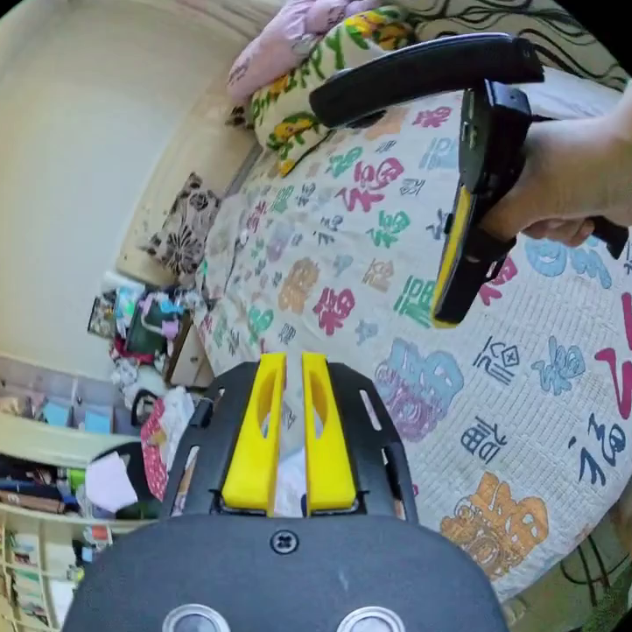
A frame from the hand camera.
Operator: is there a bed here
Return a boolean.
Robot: true
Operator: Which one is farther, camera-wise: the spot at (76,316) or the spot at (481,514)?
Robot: The spot at (76,316) is deeper.
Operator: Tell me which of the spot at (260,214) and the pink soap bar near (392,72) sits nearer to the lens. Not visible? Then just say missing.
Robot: missing
